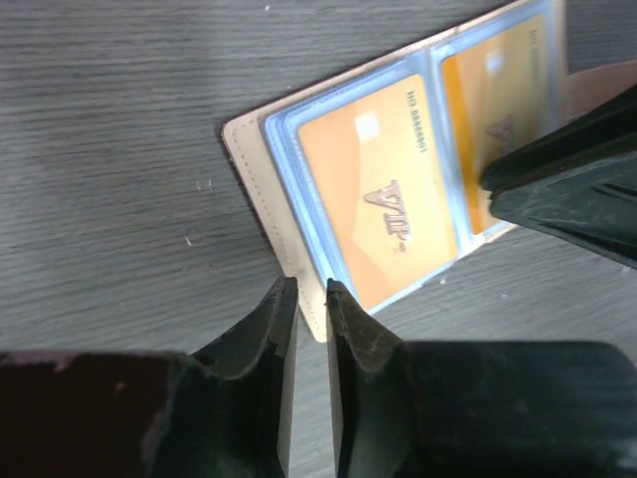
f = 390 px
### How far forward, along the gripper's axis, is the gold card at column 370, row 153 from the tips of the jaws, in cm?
For the fingertips to be even with the gold card at column 370, row 153, the arm must advance 4.3 centimetres.

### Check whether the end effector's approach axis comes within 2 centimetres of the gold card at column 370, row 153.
no

